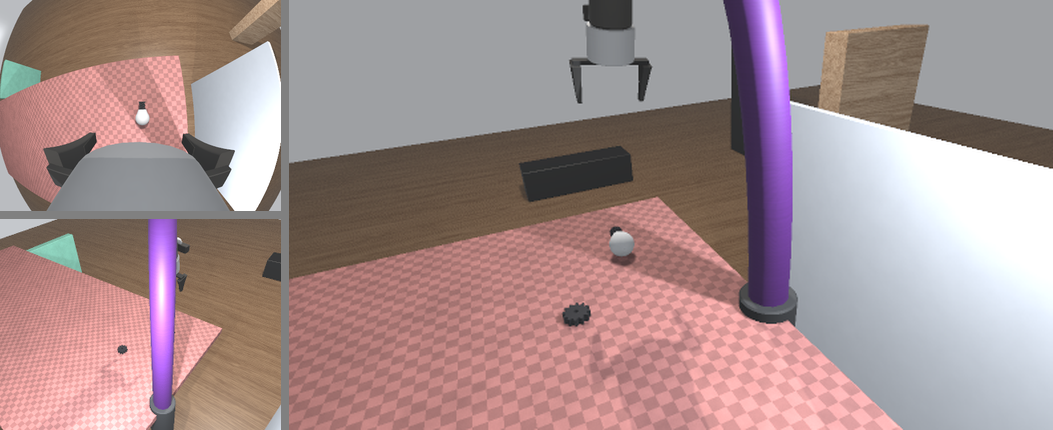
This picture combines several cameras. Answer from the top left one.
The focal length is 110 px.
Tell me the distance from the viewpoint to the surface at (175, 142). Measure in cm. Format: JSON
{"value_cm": 40.2}
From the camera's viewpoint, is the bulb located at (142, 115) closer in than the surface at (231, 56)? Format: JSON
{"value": true}
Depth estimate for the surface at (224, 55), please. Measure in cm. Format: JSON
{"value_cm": 111.6}
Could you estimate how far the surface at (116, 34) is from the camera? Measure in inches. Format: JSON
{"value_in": 48.0}
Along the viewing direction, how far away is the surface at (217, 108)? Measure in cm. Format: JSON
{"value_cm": 67.0}
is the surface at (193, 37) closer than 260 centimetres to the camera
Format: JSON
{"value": true}
